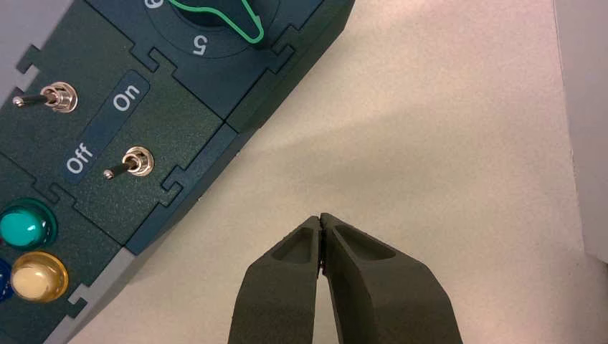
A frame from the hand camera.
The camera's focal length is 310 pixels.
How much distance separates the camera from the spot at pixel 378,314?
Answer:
about 2.7 inches
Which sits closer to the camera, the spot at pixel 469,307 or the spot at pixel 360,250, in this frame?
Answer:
the spot at pixel 360,250
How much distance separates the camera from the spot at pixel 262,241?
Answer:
about 10.8 inches
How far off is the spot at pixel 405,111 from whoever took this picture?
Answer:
about 9.9 inches
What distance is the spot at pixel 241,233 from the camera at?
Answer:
about 10.7 inches
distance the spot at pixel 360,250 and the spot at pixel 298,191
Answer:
about 6.7 inches
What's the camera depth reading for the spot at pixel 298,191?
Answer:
about 10.4 inches
